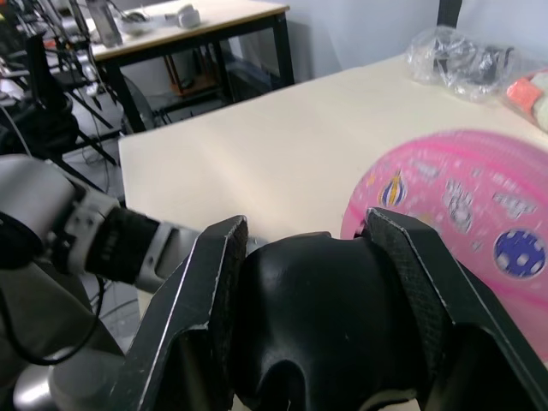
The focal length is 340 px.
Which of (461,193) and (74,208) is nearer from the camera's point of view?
(461,193)

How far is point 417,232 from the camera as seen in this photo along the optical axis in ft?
0.241

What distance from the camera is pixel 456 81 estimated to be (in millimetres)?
652

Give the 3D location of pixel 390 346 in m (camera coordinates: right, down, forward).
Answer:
(0.023, 0.028, 0.065)

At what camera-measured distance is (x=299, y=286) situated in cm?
7.3

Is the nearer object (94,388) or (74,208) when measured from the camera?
(74,208)

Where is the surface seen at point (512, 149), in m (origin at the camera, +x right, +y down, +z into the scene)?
(0.156, -0.035, 0.218)

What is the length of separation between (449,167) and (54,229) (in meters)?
0.288

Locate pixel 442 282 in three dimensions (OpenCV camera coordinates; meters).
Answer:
(0.031, 0.015, 0.062)

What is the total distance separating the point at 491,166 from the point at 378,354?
0.192m

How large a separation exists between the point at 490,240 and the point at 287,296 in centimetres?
17.2

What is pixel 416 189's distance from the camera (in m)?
0.218

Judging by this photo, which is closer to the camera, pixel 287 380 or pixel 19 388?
pixel 287 380

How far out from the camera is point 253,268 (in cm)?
8.1

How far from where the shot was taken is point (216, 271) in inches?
2.66

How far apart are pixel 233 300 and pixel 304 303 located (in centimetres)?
1.6

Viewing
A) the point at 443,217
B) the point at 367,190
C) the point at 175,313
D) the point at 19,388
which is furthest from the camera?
the point at 19,388

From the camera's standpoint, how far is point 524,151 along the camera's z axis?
216mm

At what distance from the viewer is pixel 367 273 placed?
76 millimetres

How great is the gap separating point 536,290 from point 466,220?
0.054m

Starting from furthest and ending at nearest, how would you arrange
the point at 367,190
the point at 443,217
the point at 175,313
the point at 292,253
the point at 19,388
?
the point at 19,388 → the point at 367,190 → the point at 443,217 → the point at 292,253 → the point at 175,313

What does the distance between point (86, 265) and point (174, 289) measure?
239mm

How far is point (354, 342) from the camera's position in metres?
0.064
